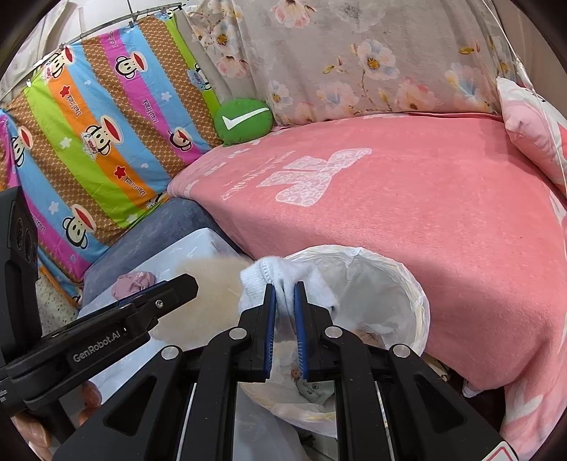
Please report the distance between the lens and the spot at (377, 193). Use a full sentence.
The camera is separated from the spot at (377, 193) by 355 mm.

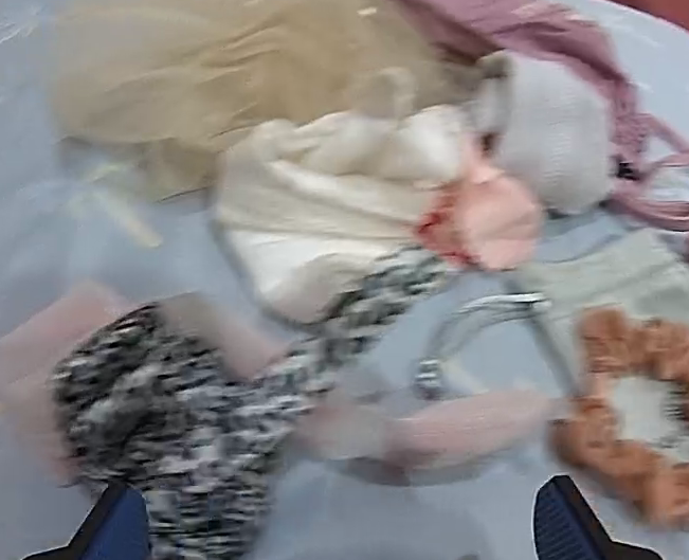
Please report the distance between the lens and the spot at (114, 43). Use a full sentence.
The camera is separated from the spot at (114, 43) by 193 mm.

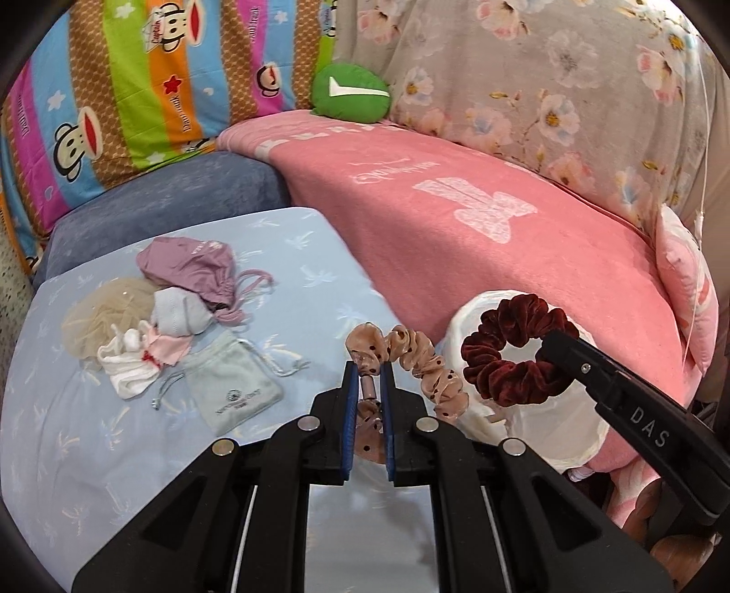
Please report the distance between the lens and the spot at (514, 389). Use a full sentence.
The camera is separated from the spot at (514, 389) by 146 mm.

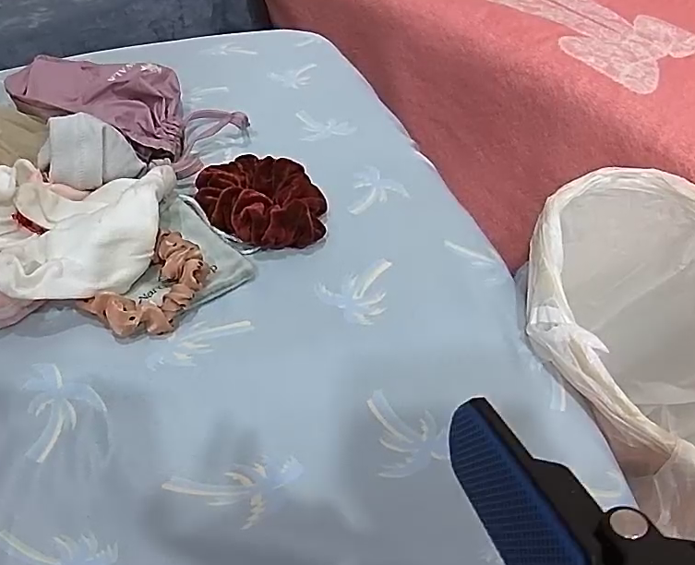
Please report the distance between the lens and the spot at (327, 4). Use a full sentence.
The camera is separated from the spot at (327, 4) by 640 mm.

